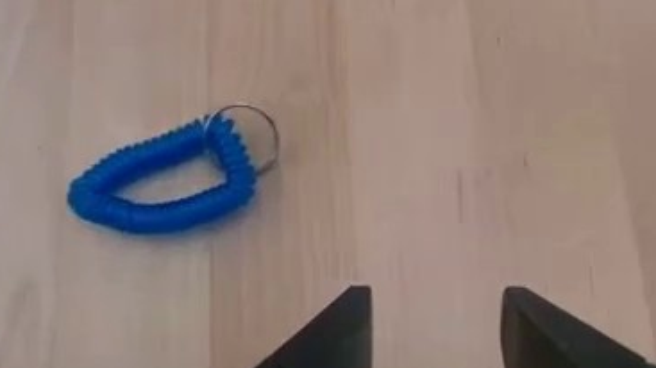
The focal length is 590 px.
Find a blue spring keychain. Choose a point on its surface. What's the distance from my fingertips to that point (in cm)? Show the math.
Where the fingertips would meet: at (436, 329), depth ~ 10.9 cm
Blue spring keychain: at (208, 134), depth ~ 18.7 cm
Ahead = object depth - fingertip depth = 18.7 - 10.9 = 7.8 cm
Right of the fingertips ~ -6.5 cm
Down from the fingertips ~ -4.9 cm
Distance = sqrt(ahead**2 + right**2 + down**2) = sqrt(7.8**2 + (-6.5)**2 + (-4.9)**2) = 11.3 cm
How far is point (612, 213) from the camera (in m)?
0.20
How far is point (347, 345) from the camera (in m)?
0.08
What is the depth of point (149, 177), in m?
0.19
